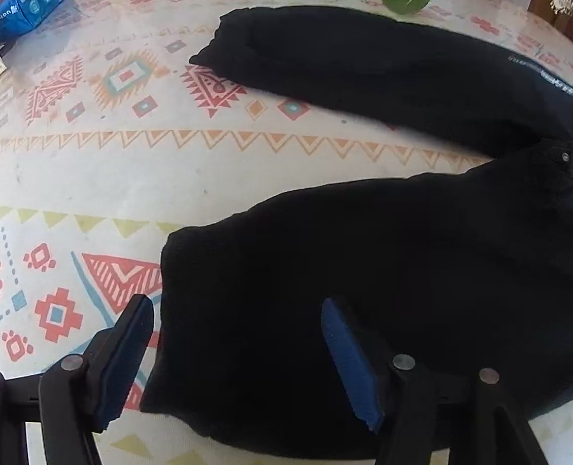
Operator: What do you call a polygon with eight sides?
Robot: A polygon with eight sides is called an octagon.
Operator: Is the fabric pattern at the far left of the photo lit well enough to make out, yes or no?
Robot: Yes
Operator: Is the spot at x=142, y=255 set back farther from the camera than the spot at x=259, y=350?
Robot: yes
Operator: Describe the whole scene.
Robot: A black garment or cloth is spread over a pale tablecloth printed with triangles, diamonds and zigzags. Dark gripper fingers with bluish pads come in at the bottom edge. A bit of something green shows at the top and something blue is in the top left corner.
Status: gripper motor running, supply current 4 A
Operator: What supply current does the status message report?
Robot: The reported supply current is 4 A.
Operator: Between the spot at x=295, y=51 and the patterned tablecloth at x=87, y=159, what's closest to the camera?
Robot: the patterned tablecloth at x=87, y=159
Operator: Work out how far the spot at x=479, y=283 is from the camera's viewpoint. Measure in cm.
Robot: 13.9 cm
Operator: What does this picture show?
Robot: A dark piece of clothing or cloth lies on a light tablecloth with colourful geometric patterns, with gripper fingers reaching in from the bottom.
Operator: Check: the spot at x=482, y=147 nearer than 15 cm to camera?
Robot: no
